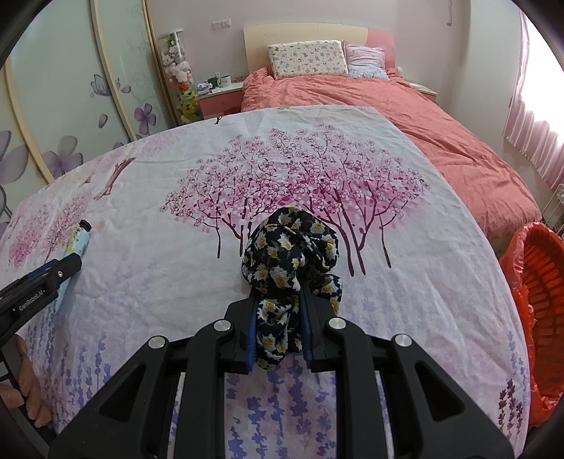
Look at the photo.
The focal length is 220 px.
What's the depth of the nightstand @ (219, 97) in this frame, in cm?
It's roughly 150.3 centimetres from the lens.
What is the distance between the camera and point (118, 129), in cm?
Close to 105.3 centimetres.
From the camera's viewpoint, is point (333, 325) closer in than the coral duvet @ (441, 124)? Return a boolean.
True
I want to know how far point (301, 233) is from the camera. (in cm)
I'd say 10.9 centimetres.
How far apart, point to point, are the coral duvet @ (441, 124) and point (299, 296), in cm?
~136.3 centimetres
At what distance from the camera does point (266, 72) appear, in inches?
Approximately 58.1 inches.
